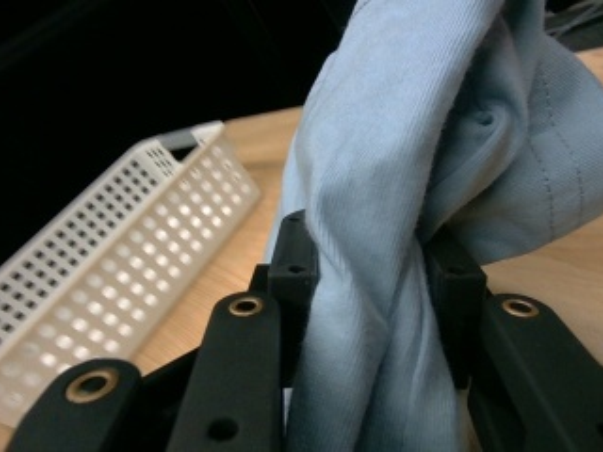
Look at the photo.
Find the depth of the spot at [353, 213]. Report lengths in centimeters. 7.5 centimeters
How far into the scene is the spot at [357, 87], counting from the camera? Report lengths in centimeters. 8.1 centimeters
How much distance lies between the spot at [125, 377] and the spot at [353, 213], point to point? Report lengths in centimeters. 4.5 centimeters
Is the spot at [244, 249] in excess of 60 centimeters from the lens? nope
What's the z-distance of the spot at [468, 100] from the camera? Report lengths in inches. 3.3 inches
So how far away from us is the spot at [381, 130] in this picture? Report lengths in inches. 2.9 inches
